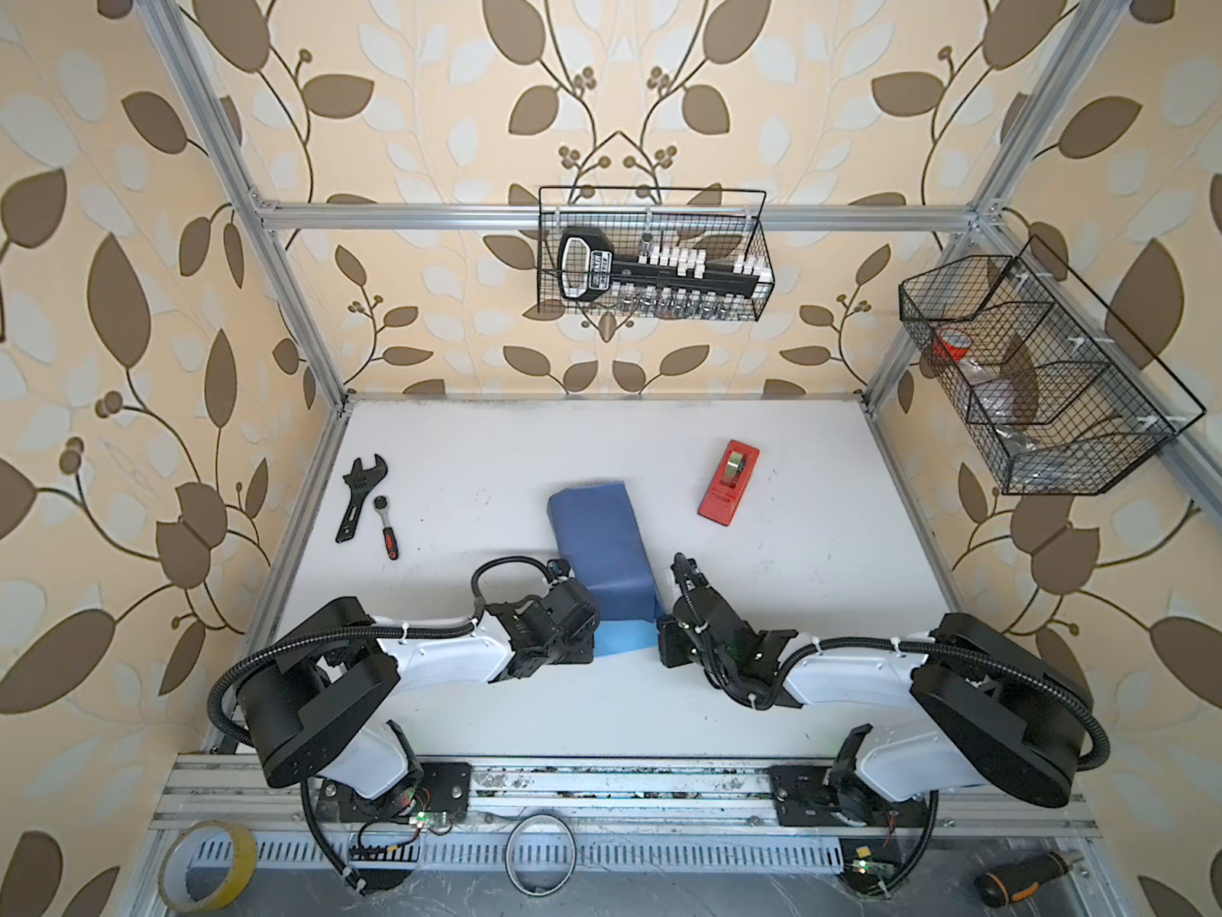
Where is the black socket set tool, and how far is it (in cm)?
(657, 281), 86.8 cm
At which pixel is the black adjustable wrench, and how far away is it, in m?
(359, 481), 1.073 m
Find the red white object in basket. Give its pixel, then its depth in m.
(948, 346), 0.815 m
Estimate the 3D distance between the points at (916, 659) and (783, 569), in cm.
47.7
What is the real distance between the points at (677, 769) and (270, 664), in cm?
57.2
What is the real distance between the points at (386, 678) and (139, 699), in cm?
50.3
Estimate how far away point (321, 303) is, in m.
1.088
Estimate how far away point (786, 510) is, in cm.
103.0
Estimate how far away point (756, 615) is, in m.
0.938
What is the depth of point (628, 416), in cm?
124.2
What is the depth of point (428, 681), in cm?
53.1
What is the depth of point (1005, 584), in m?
0.891
